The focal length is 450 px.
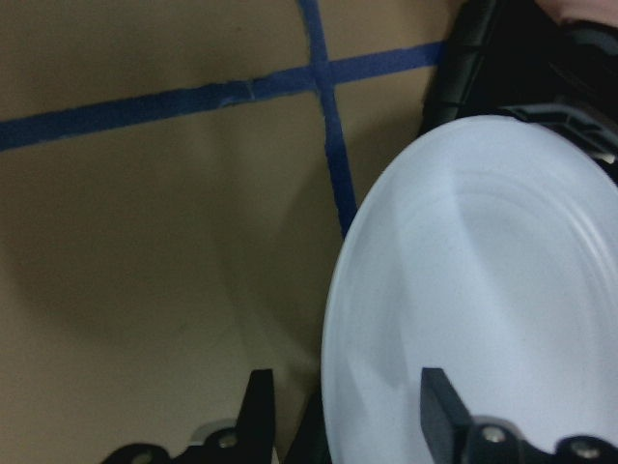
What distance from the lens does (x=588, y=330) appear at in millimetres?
214

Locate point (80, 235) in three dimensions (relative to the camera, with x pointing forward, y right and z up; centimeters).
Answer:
(16.9, -8.7, -0.1)

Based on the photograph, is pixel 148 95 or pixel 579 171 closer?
pixel 148 95

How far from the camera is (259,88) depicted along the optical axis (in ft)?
0.598

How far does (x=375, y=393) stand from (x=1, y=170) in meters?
0.157

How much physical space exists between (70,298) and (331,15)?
0.154 meters

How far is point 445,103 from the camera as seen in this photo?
19.6cm

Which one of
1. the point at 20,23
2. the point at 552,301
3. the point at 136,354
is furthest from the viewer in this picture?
the point at 552,301

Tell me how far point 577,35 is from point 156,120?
0.551 feet

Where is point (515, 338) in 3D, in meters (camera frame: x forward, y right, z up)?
(0.210, 0.095, -0.049)

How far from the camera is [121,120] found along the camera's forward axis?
167mm

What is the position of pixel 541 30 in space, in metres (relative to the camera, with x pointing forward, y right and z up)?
(0.188, 0.097, 0.086)

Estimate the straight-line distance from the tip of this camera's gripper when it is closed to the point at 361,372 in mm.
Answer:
10

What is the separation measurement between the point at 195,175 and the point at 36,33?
0.235 ft

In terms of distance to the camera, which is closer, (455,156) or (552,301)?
(455,156)

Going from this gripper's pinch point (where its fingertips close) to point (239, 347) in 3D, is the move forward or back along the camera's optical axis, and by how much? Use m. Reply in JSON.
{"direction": "forward", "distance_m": 0.036}

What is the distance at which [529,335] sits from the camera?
0.697ft

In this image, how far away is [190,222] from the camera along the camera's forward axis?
7.14 inches

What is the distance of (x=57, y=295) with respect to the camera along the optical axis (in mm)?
169

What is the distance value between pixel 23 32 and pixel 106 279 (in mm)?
92

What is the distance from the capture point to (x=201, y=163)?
0.179 meters

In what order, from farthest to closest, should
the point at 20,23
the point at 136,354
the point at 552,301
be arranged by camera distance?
the point at 552,301 → the point at 136,354 → the point at 20,23

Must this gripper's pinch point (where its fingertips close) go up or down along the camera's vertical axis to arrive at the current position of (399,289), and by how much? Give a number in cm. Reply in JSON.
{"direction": "up", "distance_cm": 3.5}

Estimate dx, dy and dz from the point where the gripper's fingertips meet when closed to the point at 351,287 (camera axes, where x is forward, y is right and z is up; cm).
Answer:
(0.5, 0.2, 3.8)

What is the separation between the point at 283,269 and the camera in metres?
0.198

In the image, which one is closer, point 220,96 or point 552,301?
point 220,96

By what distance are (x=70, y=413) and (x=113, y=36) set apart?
0.477 feet
